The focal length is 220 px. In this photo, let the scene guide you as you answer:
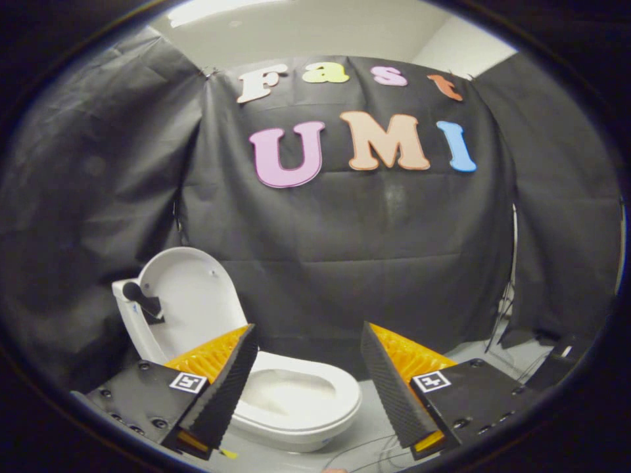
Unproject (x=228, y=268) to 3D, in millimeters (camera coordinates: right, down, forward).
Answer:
(-366, 151, 844)

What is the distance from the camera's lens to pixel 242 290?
0.841 metres

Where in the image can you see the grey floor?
(509, 361)

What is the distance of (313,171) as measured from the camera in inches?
32.59

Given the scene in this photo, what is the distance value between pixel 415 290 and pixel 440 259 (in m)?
0.184

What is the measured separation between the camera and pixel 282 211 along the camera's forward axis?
2.736 feet

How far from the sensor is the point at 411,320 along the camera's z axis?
0.805m

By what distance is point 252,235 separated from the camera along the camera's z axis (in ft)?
2.765

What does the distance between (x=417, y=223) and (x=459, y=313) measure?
1.831 feet

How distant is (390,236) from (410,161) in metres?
0.377

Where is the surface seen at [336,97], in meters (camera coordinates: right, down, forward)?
(0.100, -0.757, 0.812)

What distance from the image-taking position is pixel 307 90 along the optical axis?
0.820 metres

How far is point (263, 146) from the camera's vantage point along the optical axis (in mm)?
839

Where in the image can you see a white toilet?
(290, 401)

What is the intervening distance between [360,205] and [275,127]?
548mm

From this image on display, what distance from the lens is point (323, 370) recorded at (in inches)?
18.25
